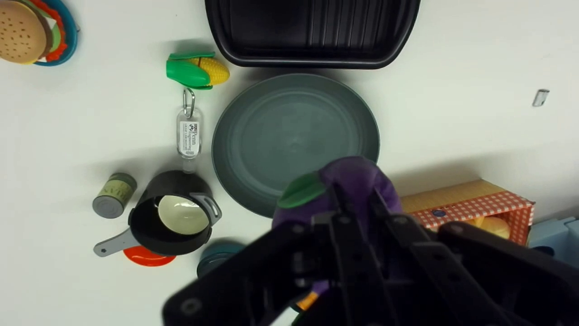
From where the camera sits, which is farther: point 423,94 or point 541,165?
point 541,165

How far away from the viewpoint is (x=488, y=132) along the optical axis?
539 millimetres

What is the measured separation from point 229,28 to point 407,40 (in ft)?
0.785

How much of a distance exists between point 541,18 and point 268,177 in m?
0.446

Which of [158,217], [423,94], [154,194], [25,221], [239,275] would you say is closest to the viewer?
[239,275]

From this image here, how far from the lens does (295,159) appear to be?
540 mm

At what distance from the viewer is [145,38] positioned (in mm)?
429

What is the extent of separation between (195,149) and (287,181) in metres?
0.159

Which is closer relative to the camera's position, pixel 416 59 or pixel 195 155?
pixel 416 59

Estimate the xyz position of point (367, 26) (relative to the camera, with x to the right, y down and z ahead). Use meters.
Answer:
(0.101, -0.180, 0.438)

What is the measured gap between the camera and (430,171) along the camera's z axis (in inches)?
22.51

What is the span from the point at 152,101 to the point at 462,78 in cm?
45.1

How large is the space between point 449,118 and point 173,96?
1.372 feet

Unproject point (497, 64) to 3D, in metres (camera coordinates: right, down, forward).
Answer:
(0.298, -0.142, 0.480)

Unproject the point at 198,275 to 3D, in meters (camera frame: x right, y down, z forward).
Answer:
(-0.172, 0.208, 0.616)

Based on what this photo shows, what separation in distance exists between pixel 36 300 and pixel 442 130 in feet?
2.762

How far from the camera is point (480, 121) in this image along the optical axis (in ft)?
1.729

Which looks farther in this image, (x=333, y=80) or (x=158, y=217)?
(x=158, y=217)

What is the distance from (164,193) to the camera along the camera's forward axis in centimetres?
47.1

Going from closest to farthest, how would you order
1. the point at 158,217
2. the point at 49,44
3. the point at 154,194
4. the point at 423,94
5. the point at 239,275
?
1. the point at 239,275
2. the point at 49,44
3. the point at 154,194
4. the point at 423,94
5. the point at 158,217

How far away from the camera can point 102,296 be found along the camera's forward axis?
68.2cm

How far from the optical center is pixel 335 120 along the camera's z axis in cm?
50.7

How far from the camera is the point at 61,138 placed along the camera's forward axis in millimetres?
494
